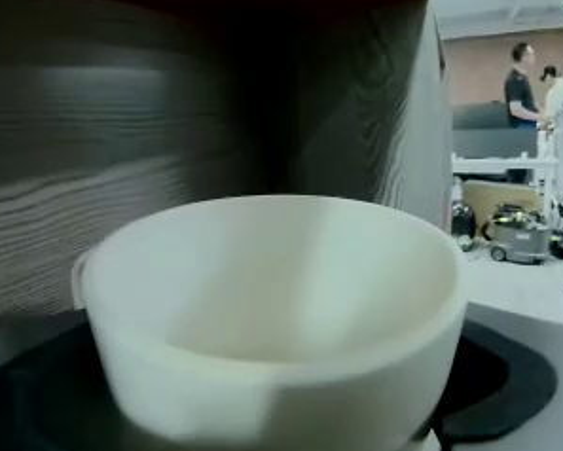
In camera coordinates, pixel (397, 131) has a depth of 17.8 cm.
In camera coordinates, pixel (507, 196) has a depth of 212.0 cm.
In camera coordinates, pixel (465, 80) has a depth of 403.4 cm.
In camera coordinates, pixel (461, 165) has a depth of 216.6 cm.
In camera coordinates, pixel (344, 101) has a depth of 18.9 cm.
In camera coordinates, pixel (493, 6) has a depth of 303.4 cm.
